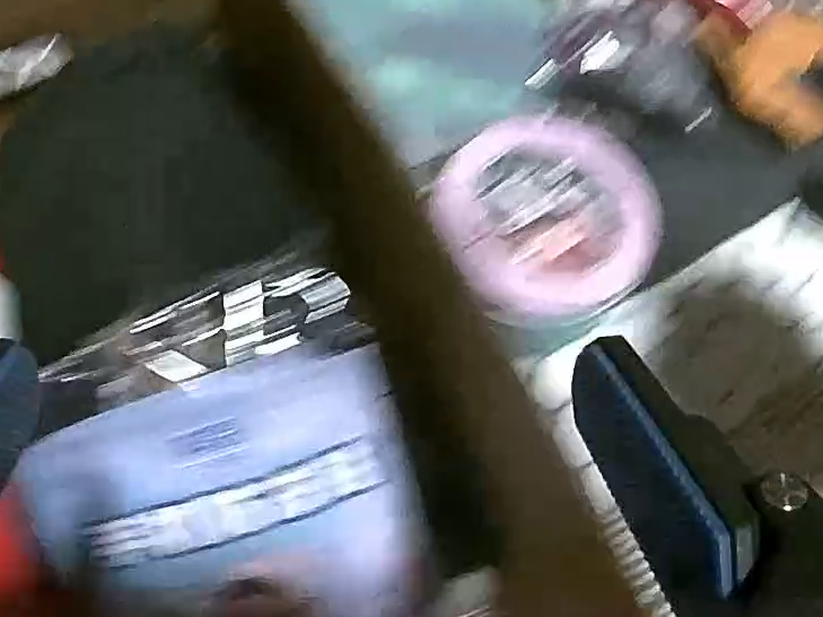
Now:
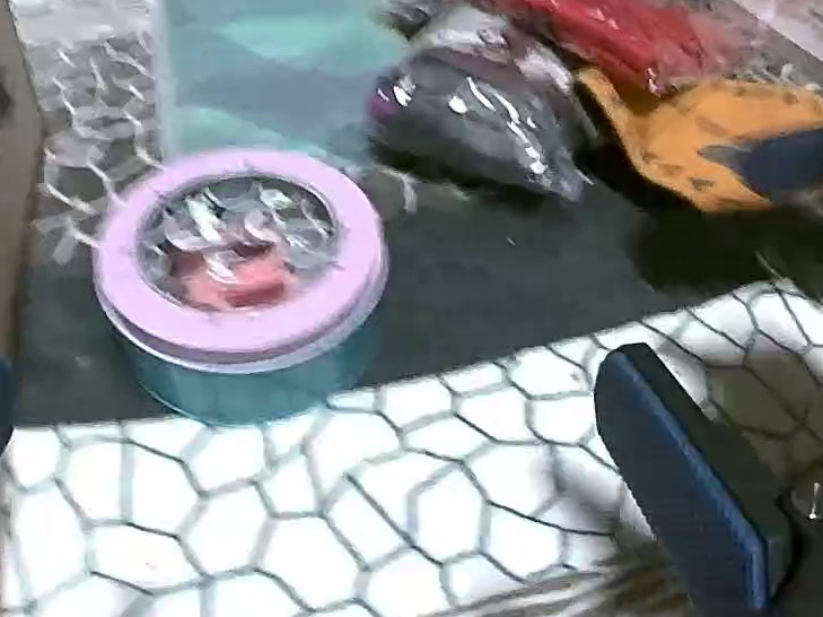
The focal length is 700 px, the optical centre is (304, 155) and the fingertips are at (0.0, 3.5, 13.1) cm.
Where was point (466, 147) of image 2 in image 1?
[641, 95]
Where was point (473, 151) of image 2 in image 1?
[645, 98]
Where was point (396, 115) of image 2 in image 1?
[588, 73]
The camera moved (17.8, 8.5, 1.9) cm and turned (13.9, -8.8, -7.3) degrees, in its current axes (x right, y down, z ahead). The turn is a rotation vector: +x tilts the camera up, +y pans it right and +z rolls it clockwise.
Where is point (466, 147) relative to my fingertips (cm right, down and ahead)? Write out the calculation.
Match in image 1: (641, 95)
Lens distortion: too large to triangulate
Depth ≈ 32.5 cm
Right of the camera ≈ 7.7 cm
Down from the camera ≈ -0.4 cm
Offset = (right, down, depth) − fingertips = (7.7, -0.4, 32.5) − (0.0, 3.5, 13.1) = (7.7, -3.9, 19.4) cm
Is that point where the fingertips would close? no
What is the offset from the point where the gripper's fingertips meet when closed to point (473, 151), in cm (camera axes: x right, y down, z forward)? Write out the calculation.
Match in image 1: (645, 98)
Lens distortion: too large to triangulate
Depth ≈ 32.3 cm
Right of the camera = (x − centre x) × depth / focal length = (473 − 304) × 32.3 / 700 = 7.8 cm
Down from the camera = (y − centre y) × depth / focal length = (151 − 155) × 32.3 / 700 = -0.2 cm
Offset = (right, down, depth) − fingertips = (7.8, -0.2, 32.3) − (0.0, 3.5, 13.1) = (7.8, -3.7, 19.2) cm
Is that point where the fingertips would close? no
